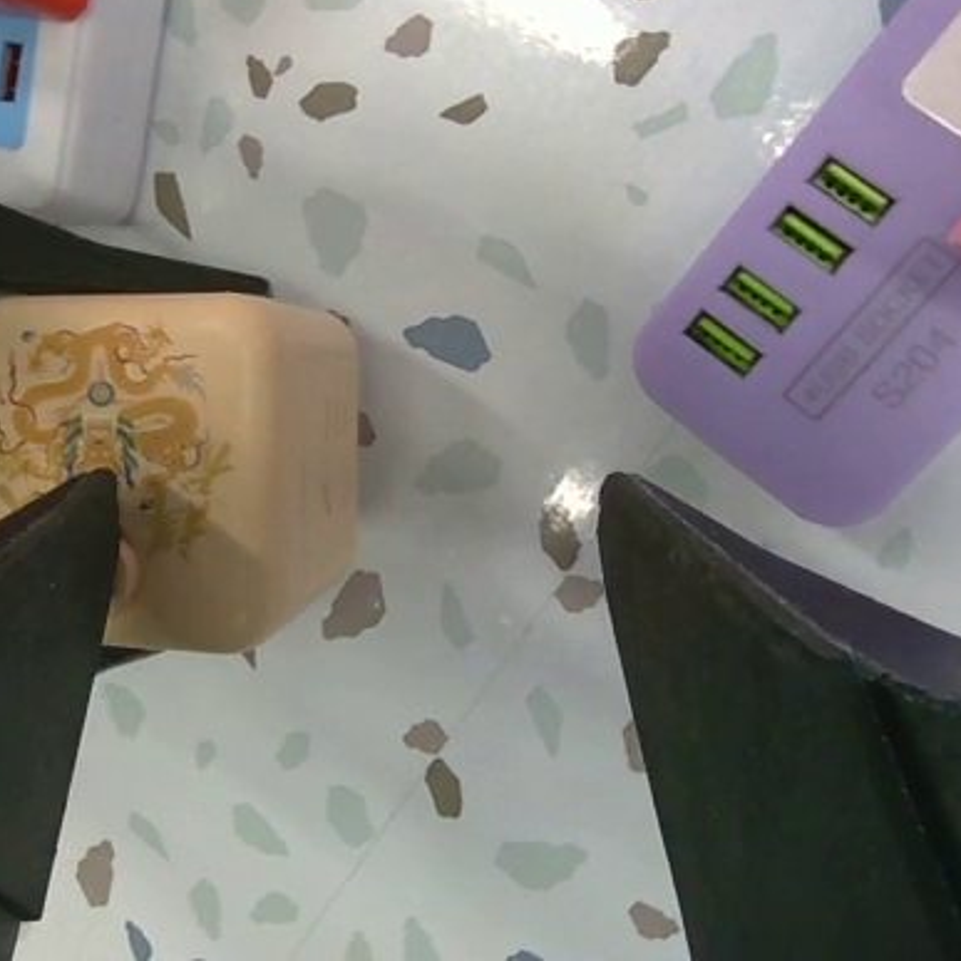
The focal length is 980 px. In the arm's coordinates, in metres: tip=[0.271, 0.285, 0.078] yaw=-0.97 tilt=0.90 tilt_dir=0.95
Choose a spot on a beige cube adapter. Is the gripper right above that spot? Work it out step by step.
Beige cube adapter: at (214, 401)
Going straight down, the gripper lands at: (485, 447)
Error right in the picture ≈ -0.020 m
Error up in the picture ≈ 0.015 m
Picture right, in the arm's axes = (cos(yaw), sin(yaw)) = (cos(-0.97), sin(-0.97)) = (0.565, -0.825)
Picture up, in the arm's axes = (-sin(yaw), cos(yaw)) = (0.825, 0.565)
Move = error right × picture right + error up × picture up = -0.020 × (0.565, -0.825) + 0.015 × (0.825, 0.565) = (0.001, 0.025) m
Goal = tip + move = (0.271, 0.285) + (0.001, 0.025) = (0.272, 0.310) m
Distance to move = √(0.001² + 0.025²) = 0.025 m
Lined up (within 0.02 m)? 0.025 ≥ 0.02, so no
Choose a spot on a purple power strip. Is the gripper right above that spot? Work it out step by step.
Purple power strip: at (900, 346)
Going straight down, the gripper lands at: (485, 447)
Error right in the picture ≈ 0.077 m
Error up in the picture ≈ 0.024 m
Picture right, in the arm's axes = (cos(yaw), sin(yaw)) = (cos(-0.97), sin(-0.97)) = (0.565, -0.825)
Picture up, in the arm's axes = (-sin(yaw), cos(yaw)) = (0.825, 0.565)
Move = error right × picture right + error up × picture up = 0.077 × (0.565, -0.825) + 0.024 × (0.825, 0.565) = (0.063, -0.050) m
Goal = tip + move = (0.271, 0.285) + (0.063, -0.050) = (0.334, 0.235) m
Distance to move = √(0.063² + (-0.050)²) = 0.080 m
Lined up (within 0.02 m)? 0.080 ≥ 0.02, so no
